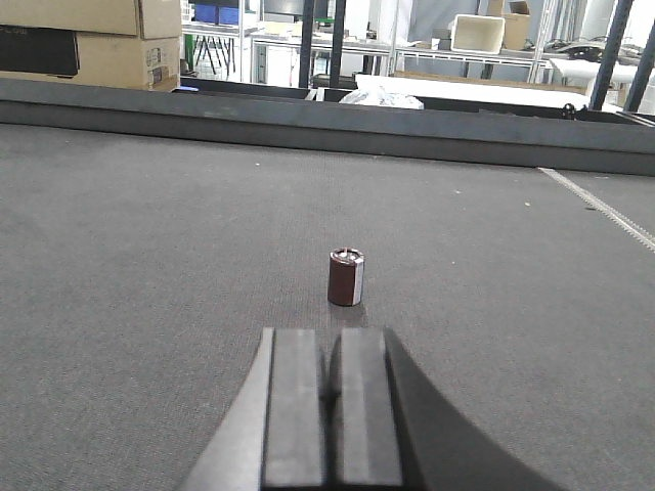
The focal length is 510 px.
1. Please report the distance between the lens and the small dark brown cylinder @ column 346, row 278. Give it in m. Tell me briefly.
The small dark brown cylinder @ column 346, row 278 lies at roughly 0.411 m from the camera.
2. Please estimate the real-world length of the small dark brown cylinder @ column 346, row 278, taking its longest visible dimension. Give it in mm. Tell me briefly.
Tip to tip, the small dark brown cylinder @ column 346, row 278 measures about 49 mm.
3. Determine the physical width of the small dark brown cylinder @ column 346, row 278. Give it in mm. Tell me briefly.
The small dark brown cylinder @ column 346, row 278 has a width of 28 mm.
